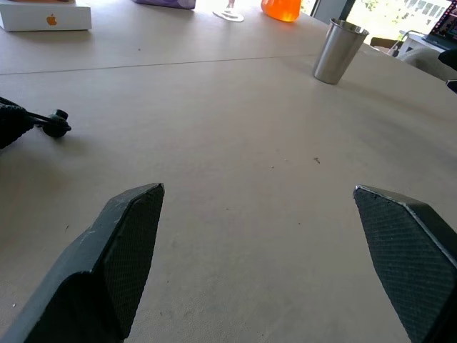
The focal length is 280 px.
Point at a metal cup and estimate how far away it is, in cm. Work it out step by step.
Pixel: (345, 37)
Edges: (327, 83), (351, 23)
Span in the image = √((351 − 327)² + (83 − 23)²) = 65 px
True span ≈ 8.7 cm
Distance = focal length × true span / span in the image = 280 × 8.7 / 65 = 37.5 cm
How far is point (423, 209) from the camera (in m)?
0.074
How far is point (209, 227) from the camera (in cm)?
16.9
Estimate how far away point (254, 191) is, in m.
0.202
